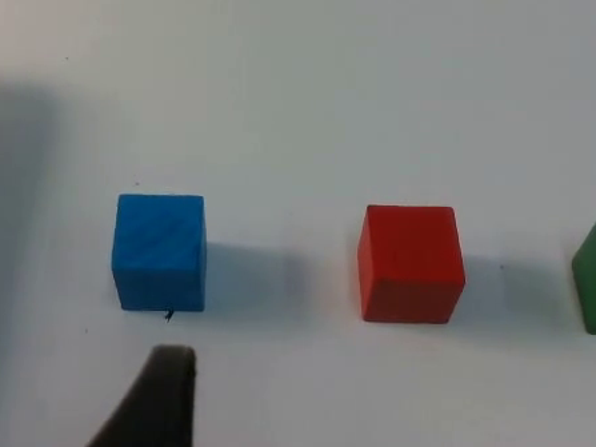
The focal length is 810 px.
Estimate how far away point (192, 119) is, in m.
0.54
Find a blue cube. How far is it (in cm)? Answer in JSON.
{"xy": [159, 251], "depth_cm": 42.3}
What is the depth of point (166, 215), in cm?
43.7
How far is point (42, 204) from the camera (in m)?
0.50
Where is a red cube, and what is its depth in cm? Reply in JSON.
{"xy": [410, 264], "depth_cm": 41.7}
